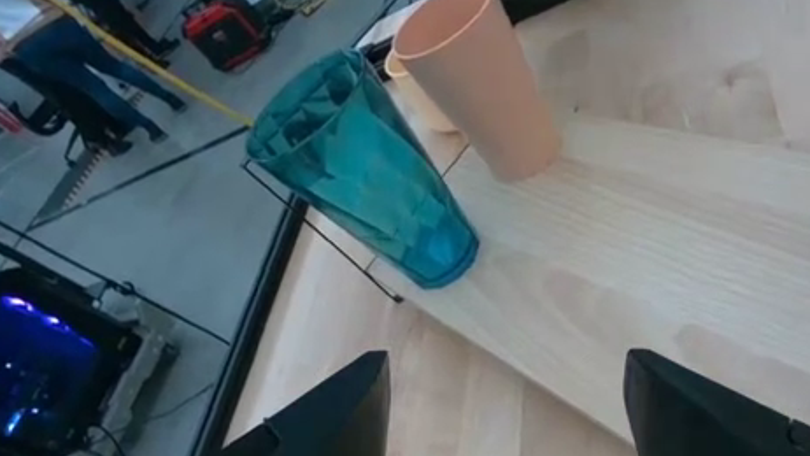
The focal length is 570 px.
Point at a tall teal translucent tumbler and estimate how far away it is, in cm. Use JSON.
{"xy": [335, 144], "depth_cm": 30.5}
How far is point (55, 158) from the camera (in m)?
4.453
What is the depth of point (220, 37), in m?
3.773
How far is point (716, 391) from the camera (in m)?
0.086
